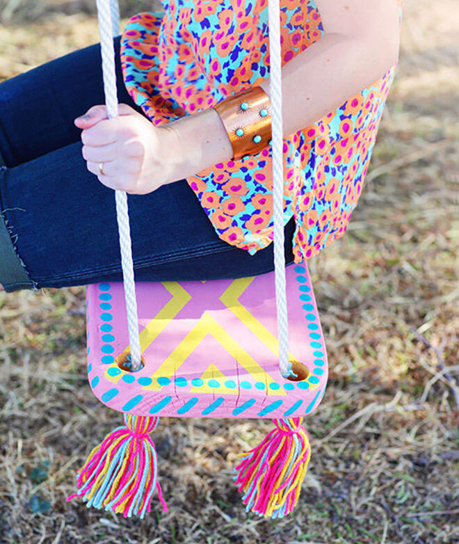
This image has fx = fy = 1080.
What's the minimum gripper opening that fits around the yarn tassel @ column 122, row 469? Tell me briefly.

Around 0.09m across.

How wide should I open the fingers to get around the pink yarn tassel @ column 275, row 469? Tell me briefly.

Just about 0.08m.

Tell me how far it is between the copper cuff bracelet @ column 247, row 121 and the yarn tassel @ column 122, row 469. Tell me briefly.

It's about 0.43m.

the copper cuff bracelet @ column 247, row 121 how wide
Tell me briefly.

I'd put it at 0.05m.

Which is further off, the pink yarn tassel @ column 275, row 469 or the copper cuff bracelet @ column 247, row 121? Tell me briefly.

I think the pink yarn tassel.

How big is the pink yarn tassel @ column 275, row 469 along its longest side? Tell me briefly.

I'd guess 0.12m.

